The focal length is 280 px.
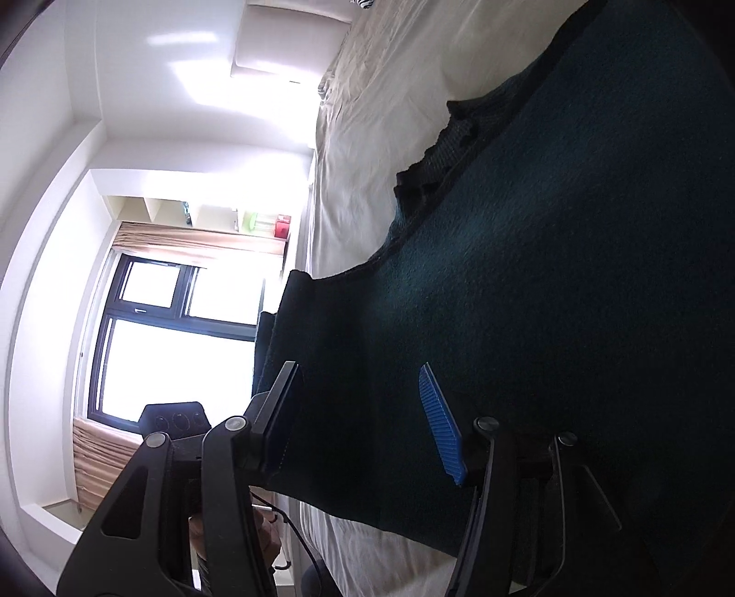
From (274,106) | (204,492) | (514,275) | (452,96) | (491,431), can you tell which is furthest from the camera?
(274,106)

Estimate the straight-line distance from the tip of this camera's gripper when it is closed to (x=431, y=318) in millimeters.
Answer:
70

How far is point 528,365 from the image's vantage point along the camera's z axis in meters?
0.107

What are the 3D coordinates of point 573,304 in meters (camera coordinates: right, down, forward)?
(0.085, 0.004, 0.089)

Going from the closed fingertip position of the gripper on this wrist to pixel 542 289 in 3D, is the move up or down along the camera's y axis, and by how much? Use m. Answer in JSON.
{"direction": "up", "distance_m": 0.038}

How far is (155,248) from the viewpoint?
2.053 m

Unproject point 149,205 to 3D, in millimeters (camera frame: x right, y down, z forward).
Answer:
(-1830, -771, 1902)

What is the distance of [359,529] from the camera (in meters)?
0.238

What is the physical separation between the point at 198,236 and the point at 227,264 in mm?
378

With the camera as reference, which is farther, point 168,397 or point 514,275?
point 168,397

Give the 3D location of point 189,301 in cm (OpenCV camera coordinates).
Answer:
(-151.7, 7.6, 221.4)

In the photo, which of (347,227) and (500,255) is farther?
(347,227)

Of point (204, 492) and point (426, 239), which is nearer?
point (204, 492)

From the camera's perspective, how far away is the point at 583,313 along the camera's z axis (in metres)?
0.084

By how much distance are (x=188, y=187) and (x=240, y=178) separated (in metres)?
0.427

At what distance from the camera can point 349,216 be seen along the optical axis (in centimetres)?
44.6

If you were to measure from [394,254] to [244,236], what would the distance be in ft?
7.969

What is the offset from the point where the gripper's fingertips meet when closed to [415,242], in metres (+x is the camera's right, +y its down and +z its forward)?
(0.043, -0.077, 0.090)

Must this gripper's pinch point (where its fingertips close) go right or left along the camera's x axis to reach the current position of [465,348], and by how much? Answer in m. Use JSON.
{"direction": "right", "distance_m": 0.057}

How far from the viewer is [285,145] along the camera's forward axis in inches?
77.33

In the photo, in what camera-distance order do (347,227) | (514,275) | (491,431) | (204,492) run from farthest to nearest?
(347,227) > (514,275) > (491,431) > (204,492)

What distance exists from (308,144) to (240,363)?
1.878 m

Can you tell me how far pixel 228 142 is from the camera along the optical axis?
1.849 m

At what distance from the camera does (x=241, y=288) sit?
245.4cm

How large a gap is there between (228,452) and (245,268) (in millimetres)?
2612

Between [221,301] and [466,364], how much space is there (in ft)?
8.367

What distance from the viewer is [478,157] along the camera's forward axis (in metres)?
0.157
